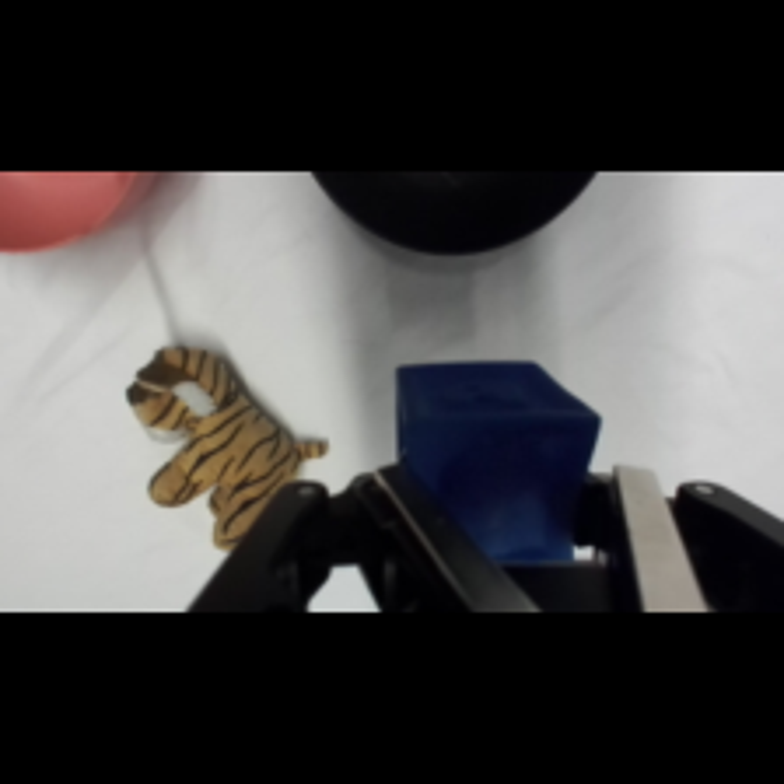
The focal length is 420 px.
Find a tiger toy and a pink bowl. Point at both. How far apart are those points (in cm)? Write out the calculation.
Tiger toy: at (236, 449), depth ≈ 27.5 cm
Pink bowl: at (40, 211), depth ≈ 25.8 cm
Offset across the image ≈ 18.6 cm
Depth offset = 27.5 − 25.8 = 1.7 cm
Distance = √(offset across the image² + depth offset²) = √(18.6² + 1.7²) = 18.7 cm
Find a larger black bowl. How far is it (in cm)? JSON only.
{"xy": [446, 215], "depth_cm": 25.6}
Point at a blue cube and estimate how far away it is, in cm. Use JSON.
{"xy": [505, 449], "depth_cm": 11.8}
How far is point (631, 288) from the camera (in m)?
0.292
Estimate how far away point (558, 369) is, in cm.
30.8
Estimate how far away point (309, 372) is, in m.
0.307
